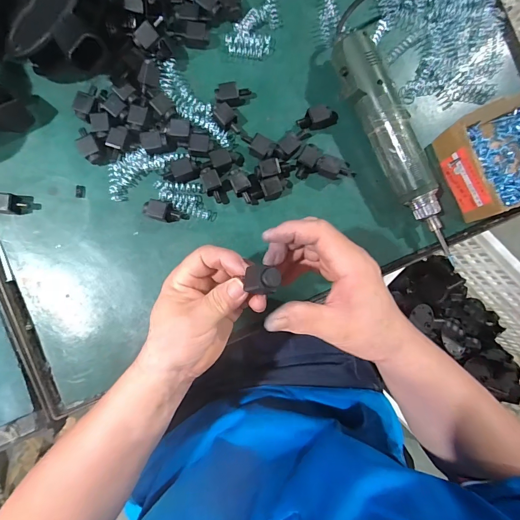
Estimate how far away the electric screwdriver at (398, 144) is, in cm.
35.9
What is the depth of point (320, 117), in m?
0.358
